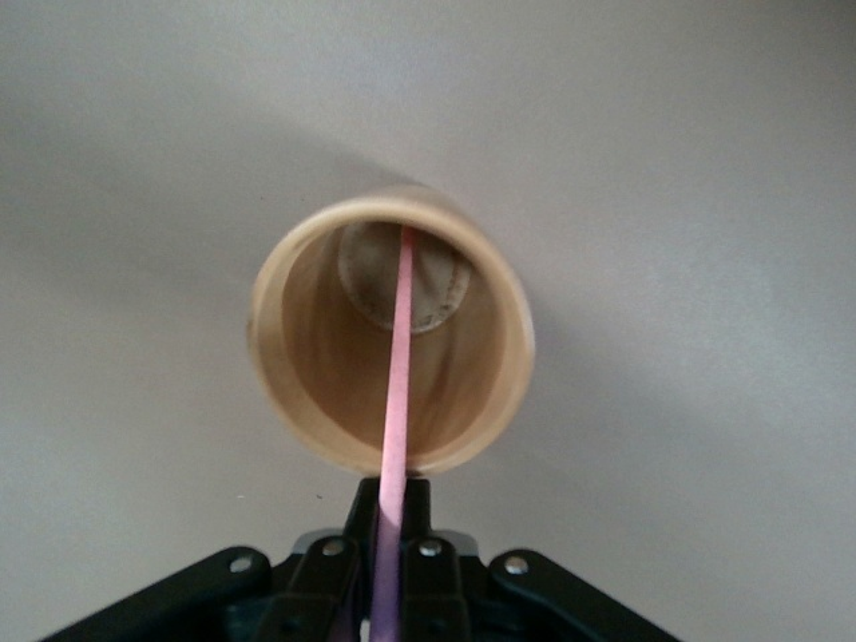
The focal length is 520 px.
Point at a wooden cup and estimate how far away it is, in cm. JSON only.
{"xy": [462, 355], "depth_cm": 20.7}
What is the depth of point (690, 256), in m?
0.26
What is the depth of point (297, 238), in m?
0.13
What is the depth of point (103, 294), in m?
0.27
